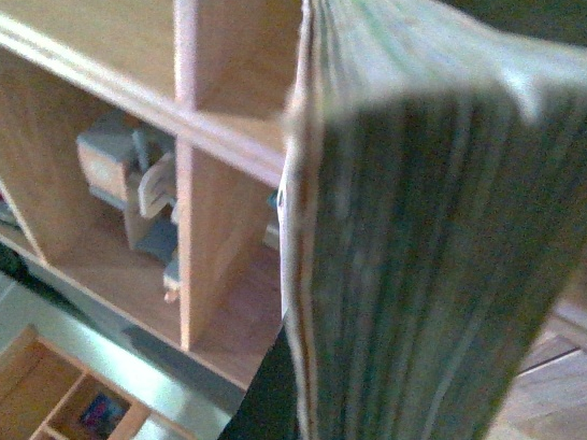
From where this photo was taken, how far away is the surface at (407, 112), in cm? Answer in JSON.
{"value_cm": 7.7}
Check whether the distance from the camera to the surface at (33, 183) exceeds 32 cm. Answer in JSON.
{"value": true}
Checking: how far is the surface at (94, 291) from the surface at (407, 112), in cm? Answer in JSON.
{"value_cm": 86.6}
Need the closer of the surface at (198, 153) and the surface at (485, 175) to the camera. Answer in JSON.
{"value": "surface at (485, 175)"}
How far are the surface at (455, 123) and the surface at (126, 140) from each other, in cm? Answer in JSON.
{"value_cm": 55.4}
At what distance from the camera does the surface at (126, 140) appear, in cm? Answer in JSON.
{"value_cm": 56.3}
